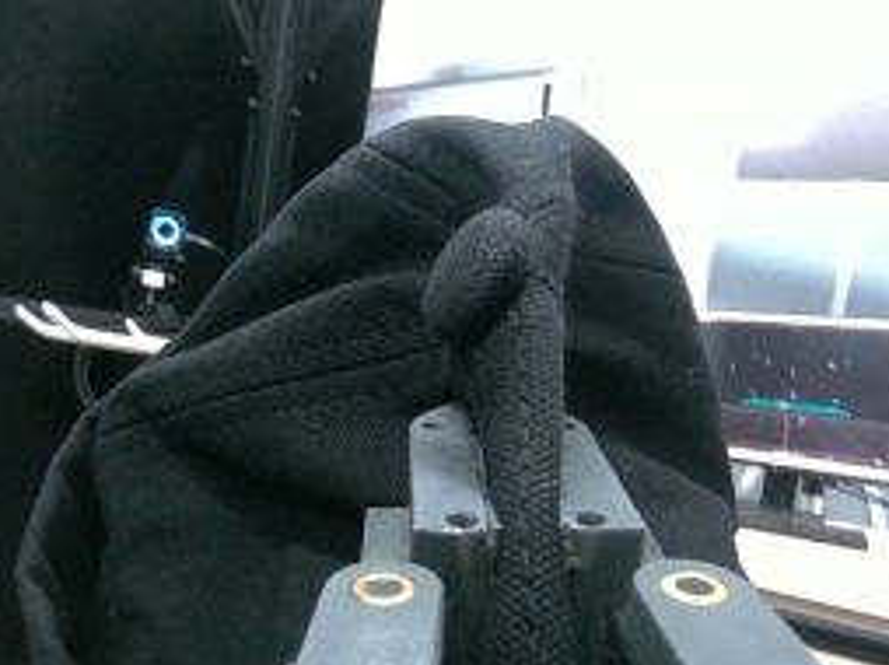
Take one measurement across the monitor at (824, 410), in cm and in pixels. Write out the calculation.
Real span ≈ 34.3 cm
Endpoints: (821, 476), (829, 319)
Apparent span = √((829 - 821)² + (476 - 319)²) = 157 px
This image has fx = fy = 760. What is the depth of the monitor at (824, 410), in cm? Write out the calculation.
Distance = focal length × real span / apparent span = 760 × 34.3 / 157 = 166.0 cm
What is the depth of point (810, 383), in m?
1.66
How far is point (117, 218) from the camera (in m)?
1.46
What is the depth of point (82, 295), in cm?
141.8
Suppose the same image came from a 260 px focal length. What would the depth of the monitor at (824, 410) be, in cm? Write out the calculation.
Distance = focal length × real span / apparent span = 260 × 34.3 / 157 = 56.8 cm
